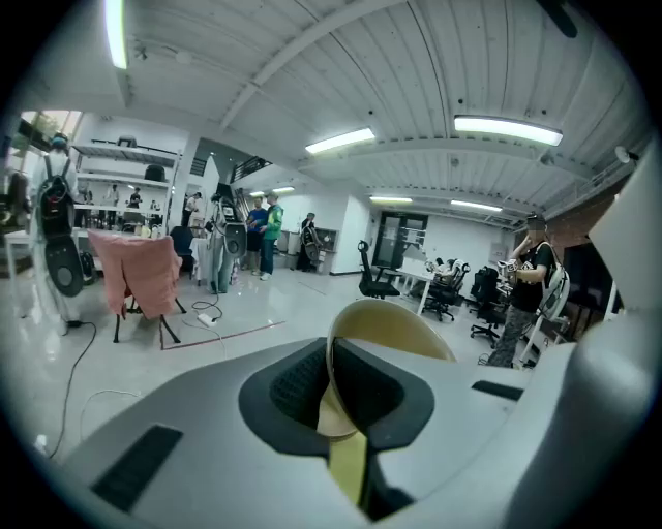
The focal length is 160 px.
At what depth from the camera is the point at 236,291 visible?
2259mm

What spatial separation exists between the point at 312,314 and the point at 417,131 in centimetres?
323.4

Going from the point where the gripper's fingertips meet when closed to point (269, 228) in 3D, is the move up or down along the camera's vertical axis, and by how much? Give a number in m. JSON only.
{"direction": "up", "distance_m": 0.701}

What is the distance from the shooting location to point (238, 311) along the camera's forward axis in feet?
5.767

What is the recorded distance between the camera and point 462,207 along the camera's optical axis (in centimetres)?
367.9

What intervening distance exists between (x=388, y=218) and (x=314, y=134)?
12.404 feet

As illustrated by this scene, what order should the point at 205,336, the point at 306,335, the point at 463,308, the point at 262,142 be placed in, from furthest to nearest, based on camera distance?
1. the point at 463,308
2. the point at 262,142
3. the point at 306,335
4. the point at 205,336

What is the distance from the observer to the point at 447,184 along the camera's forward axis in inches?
123.42

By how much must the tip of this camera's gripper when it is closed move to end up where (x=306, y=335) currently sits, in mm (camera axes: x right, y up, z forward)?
(-252, -755, 1516)

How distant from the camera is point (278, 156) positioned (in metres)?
3.331

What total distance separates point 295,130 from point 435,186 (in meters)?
3.644

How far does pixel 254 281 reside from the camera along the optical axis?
9.462 ft

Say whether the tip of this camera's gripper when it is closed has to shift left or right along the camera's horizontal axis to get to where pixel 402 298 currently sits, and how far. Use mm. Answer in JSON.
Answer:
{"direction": "right", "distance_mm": 1757}

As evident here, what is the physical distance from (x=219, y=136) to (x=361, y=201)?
4245 mm

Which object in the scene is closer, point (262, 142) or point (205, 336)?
point (205, 336)

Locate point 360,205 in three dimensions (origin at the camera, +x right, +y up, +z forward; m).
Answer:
(1.028, 1.862, 4.903)

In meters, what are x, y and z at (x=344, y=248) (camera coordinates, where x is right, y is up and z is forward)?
(0.493, 0.418, 4.801)

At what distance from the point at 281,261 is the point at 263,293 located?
6.867 ft

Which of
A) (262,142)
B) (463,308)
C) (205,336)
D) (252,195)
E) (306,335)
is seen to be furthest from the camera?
(252,195)

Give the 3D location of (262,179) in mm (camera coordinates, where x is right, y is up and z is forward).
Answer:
(-2512, 3129, 5270)

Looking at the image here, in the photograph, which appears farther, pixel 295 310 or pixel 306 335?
pixel 295 310

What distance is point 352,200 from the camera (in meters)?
4.543

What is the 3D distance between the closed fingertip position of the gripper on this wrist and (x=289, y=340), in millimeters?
1608

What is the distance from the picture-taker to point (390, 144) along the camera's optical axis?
7.502ft

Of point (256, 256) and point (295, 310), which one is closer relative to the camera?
point (295, 310)

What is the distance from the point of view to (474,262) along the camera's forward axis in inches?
152.95

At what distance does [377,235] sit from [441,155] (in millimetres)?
3467
